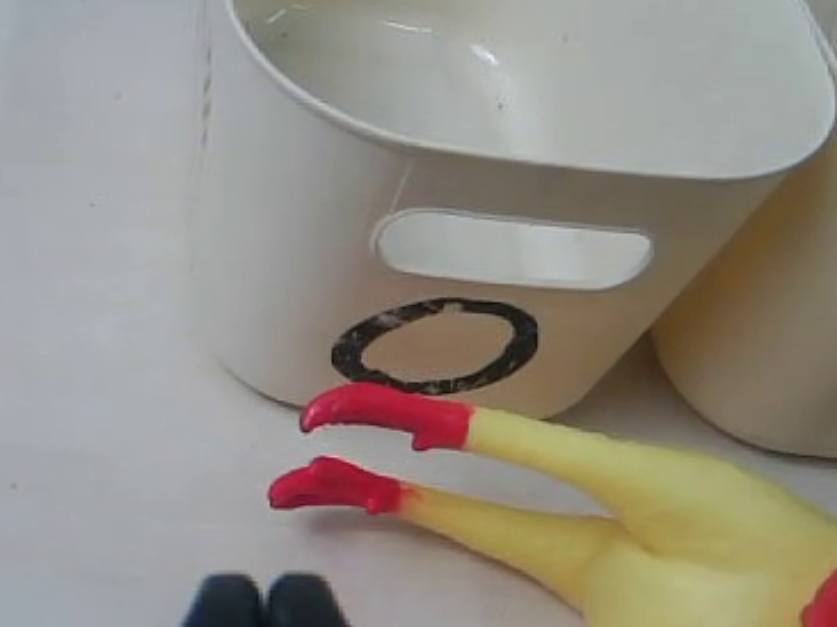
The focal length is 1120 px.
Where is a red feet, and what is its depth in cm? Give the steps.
Position in the image: (362, 403)
Edges: (310, 403), (468, 429)
Size in the image = √((468 − 310)² + (429 − 403)²) = 160 px
True size ≈ 4.4 cm
Depth = focal length × true size / size in the image = 1120 × 4.4 / 160 = 30.8 cm
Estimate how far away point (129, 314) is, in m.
0.413
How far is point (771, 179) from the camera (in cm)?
30.3
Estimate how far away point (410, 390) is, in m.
0.381
